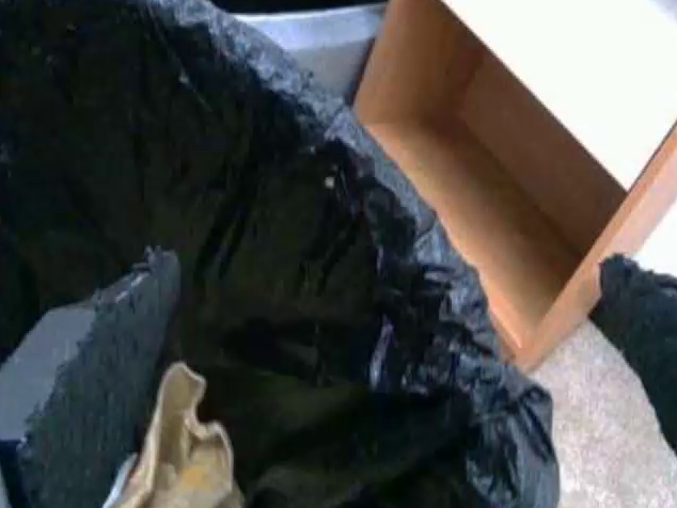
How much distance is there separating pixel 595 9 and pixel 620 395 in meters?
0.497

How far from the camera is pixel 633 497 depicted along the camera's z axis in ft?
2.299

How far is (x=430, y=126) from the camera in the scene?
92.7 centimetres

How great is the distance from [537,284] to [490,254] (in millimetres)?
79

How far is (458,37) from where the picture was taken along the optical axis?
2.854 ft

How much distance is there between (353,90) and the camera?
814mm

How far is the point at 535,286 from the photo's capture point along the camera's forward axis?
30.39 inches

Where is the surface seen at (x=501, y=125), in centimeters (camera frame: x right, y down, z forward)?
(29.5, -17.4, 93.5)

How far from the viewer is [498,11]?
625 mm

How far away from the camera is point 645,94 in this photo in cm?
53.0

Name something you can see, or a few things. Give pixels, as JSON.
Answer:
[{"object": "bin", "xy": [284, 240]}]

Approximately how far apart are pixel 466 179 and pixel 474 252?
0.467 ft

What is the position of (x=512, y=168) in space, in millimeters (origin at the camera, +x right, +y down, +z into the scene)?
(314, -116, 933)

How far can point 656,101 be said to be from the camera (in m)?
0.524
